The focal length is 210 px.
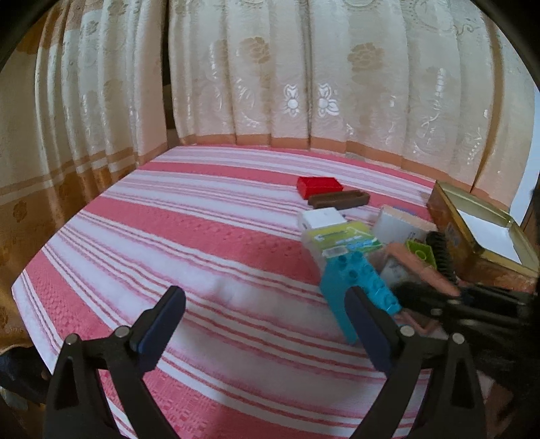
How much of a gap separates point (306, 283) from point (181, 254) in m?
0.133

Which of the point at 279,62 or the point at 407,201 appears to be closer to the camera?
the point at 407,201

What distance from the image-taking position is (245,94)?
423 mm

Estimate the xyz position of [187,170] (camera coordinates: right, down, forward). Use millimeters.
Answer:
(-158, -125, 391)

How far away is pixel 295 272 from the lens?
0.194 metres

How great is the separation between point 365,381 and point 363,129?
0.499 m

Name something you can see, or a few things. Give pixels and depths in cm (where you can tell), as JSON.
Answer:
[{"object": "red-and-white striped cloth", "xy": [189, 236], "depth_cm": 23.2}, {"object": "white box", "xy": [322, 218], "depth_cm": 22.4}, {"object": "open gold tin box", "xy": [483, 233]}, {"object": "red box", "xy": [319, 186], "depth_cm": 28.2}, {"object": "green-and-white packet", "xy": [341, 236], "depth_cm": 19.3}, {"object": "blue brick", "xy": [354, 280], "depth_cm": 13.4}]

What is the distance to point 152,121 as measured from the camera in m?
0.436

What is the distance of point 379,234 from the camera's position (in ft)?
0.708

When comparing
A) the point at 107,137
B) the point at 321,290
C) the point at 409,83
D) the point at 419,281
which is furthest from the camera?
the point at 107,137

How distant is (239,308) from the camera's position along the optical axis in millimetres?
163

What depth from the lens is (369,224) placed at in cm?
25.2

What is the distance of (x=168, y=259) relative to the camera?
203 mm

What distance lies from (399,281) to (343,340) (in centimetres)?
6.3

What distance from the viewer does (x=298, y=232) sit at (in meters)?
0.240

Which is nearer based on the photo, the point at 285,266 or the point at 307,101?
the point at 285,266

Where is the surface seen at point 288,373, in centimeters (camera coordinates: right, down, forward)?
(1.7, 10.0, 12.0)

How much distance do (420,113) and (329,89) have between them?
0.765 ft
